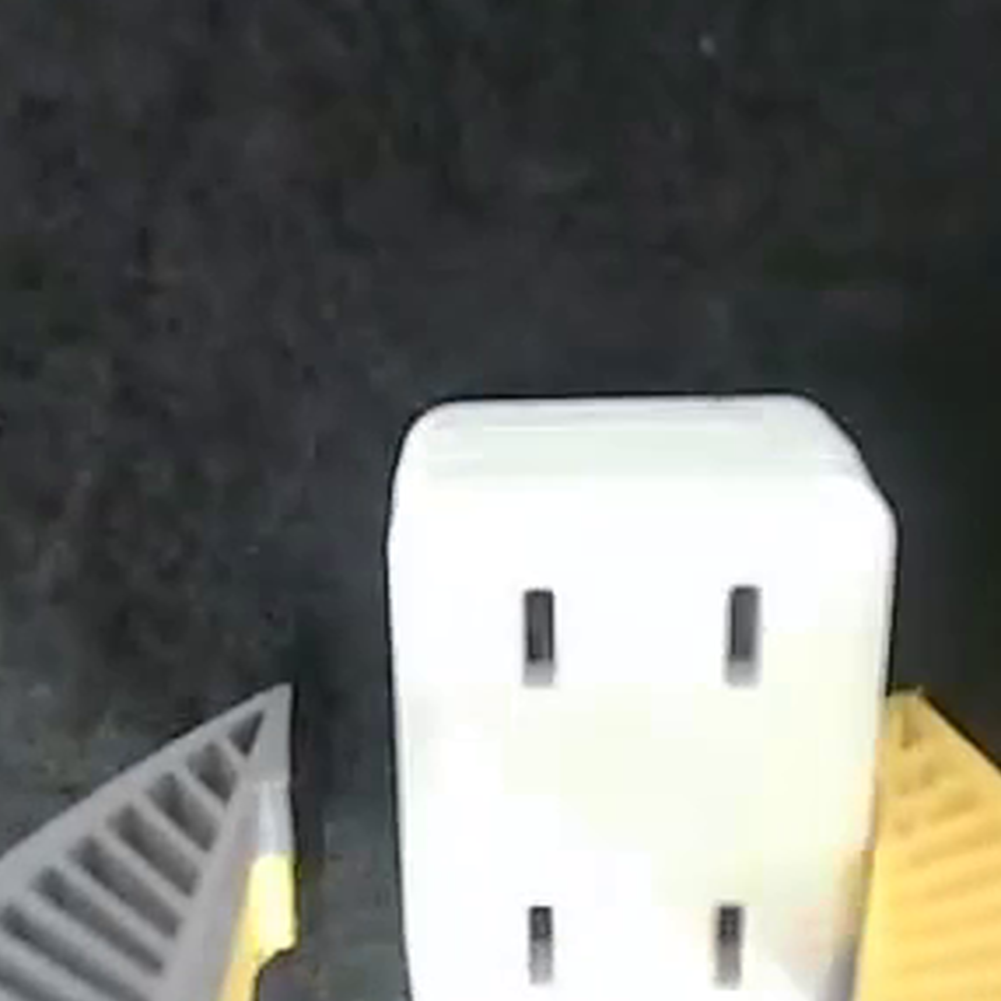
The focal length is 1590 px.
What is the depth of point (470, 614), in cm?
9.7
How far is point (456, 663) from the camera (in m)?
0.098
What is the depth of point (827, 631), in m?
0.097
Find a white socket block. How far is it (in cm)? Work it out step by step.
Location: (642, 586)
Edges: (400, 787), (869, 787)
Size in pixels = 869 - 400 = 469 px
Actual size ≈ 3.0 cm
Depth = focal length × actual size / size in pixels = 1590 × 3.0 / 469 = 10.2 cm
